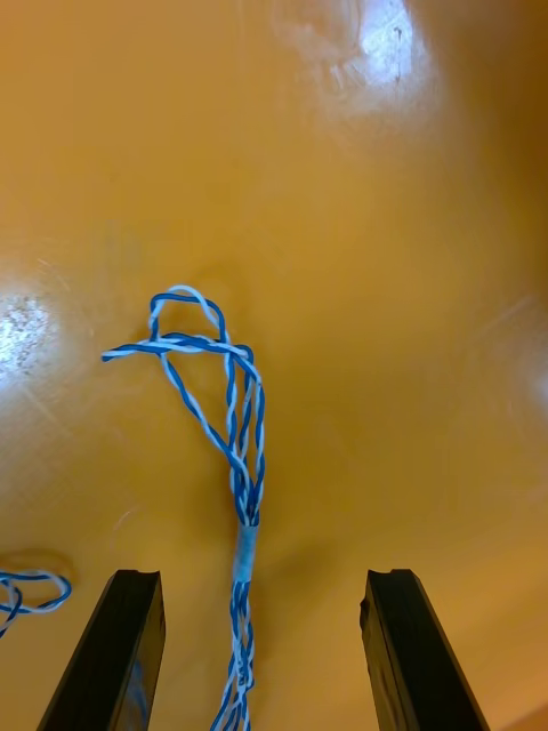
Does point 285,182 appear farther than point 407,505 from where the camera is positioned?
No

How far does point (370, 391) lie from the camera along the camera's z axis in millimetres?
115

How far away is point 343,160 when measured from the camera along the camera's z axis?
0.10 metres

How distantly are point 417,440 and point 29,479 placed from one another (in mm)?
102

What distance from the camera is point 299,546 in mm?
127

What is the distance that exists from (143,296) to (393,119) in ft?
0.22

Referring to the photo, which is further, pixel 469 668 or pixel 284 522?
pixel 469 668

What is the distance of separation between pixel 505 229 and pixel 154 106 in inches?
3.31

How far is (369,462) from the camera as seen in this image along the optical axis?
0.396 ft

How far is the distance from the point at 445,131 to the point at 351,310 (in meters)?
0.04

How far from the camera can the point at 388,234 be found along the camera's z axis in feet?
0.34

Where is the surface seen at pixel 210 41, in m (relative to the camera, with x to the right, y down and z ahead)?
(-0.011, -0.067, 0.092)

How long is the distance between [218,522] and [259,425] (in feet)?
0.10

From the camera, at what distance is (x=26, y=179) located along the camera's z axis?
96 mm

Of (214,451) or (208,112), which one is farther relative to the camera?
(214,451)

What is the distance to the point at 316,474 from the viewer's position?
0.12 meters

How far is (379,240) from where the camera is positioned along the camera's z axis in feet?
0.34

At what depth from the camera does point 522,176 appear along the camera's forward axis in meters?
0.10

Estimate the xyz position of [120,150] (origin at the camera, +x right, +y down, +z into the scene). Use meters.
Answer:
(-0.031, -0.046, 0.096)

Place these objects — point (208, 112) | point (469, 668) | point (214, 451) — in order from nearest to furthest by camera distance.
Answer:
point (208, 112) → point (214, 451) → point (469, 668)

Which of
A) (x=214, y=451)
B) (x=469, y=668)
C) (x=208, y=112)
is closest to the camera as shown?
(x=208, y=112)

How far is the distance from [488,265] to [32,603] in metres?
0.15

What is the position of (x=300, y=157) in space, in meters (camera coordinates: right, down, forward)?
(0.008, -0.046, 0.099)
